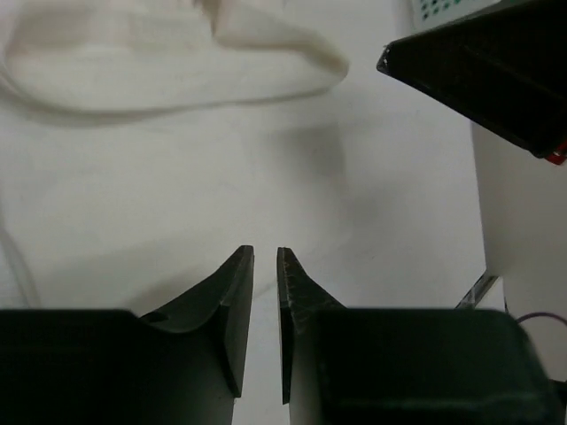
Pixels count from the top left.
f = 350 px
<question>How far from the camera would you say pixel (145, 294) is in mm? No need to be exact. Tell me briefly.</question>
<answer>About 205 mm from the camera.</answer>
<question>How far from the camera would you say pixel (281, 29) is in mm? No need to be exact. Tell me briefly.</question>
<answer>About 282 mm from the camera.</answer>
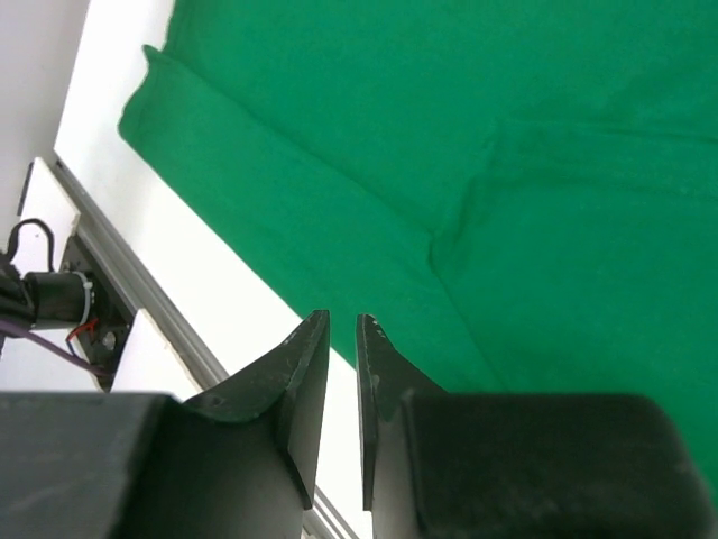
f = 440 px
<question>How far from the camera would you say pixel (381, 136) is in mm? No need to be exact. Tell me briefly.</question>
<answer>About 270 mm from the camera.</answer>
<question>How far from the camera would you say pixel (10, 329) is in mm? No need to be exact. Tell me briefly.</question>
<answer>About 423 mm from the camera.</answer>
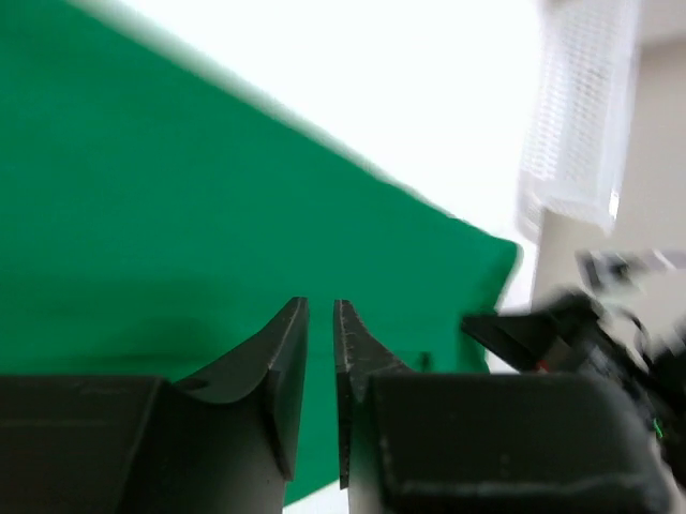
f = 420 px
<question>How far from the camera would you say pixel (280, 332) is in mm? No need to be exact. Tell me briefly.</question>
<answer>About 107 mm from the camera.</answer>
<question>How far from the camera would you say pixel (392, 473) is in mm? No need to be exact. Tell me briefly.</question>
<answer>About 30 mm from the camera.</answer>
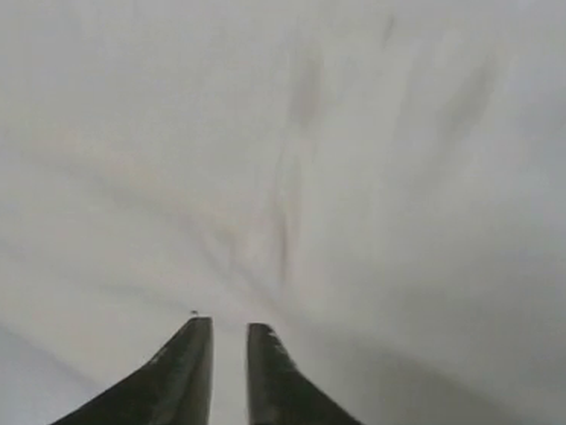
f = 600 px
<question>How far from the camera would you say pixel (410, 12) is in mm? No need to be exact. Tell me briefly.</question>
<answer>About 216 mm from the camera.</answer>
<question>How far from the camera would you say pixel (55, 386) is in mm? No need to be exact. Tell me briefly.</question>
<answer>About 325 mm from the camera.</answer>
